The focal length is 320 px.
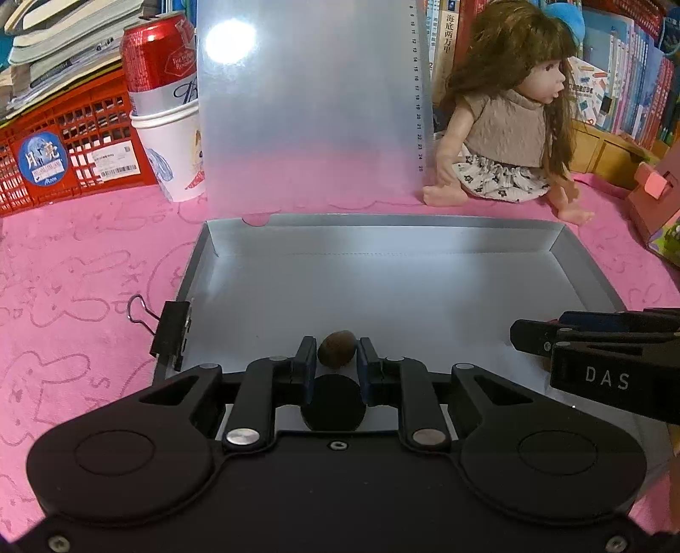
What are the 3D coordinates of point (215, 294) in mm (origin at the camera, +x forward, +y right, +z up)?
(200, -81, -18)

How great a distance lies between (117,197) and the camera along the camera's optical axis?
0.296 metres

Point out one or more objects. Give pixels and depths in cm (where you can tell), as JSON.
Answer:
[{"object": "red crate", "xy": [64, 145]}, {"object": "brown nut", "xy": [337, 348], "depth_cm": 16.5}, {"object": "doll", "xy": [506, 119], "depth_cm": 27.1}, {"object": "black binder clip", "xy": [170, 330], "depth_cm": 14.5}, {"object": "paper cup", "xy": [166, 115], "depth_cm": 21.7}, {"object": "grey open box", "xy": [383, 238], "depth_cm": 22.8}]

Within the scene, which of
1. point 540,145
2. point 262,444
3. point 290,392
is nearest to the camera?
point 262,444

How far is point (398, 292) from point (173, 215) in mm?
216

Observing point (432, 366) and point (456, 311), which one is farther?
point (456, 311)

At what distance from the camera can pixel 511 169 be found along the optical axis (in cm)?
30.9

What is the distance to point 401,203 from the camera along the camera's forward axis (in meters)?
0.296

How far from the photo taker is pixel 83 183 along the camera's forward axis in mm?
300

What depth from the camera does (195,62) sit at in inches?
8.42

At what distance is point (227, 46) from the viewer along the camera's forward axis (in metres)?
0.221

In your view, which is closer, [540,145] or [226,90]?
[226,90]

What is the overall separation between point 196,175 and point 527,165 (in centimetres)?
35.1

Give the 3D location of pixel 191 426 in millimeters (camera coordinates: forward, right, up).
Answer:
(59, -33, -35)

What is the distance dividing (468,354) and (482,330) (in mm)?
22

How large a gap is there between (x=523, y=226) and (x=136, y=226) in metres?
0.350

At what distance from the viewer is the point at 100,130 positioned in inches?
10.21

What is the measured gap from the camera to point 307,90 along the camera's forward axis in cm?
26.0
